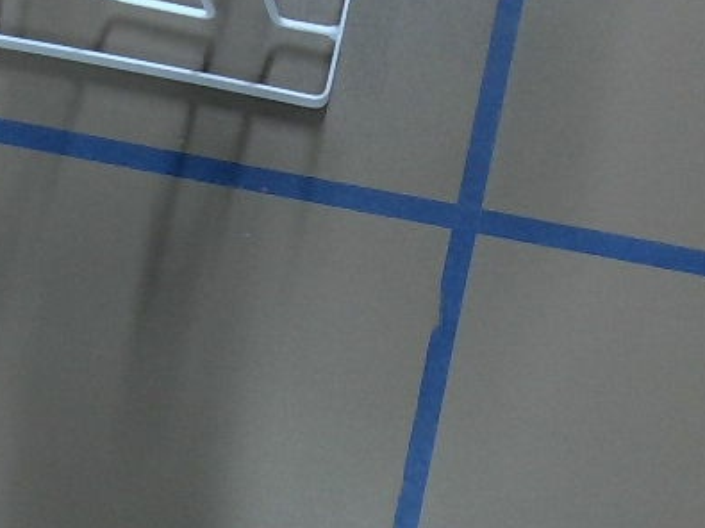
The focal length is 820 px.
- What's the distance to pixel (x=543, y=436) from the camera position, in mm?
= 333
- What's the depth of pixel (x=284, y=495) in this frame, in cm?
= 32.7
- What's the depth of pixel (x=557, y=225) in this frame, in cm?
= 33.4
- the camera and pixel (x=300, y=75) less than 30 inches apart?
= Yep
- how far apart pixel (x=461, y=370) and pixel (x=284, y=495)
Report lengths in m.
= 0.087
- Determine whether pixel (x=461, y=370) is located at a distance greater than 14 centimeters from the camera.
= Yep
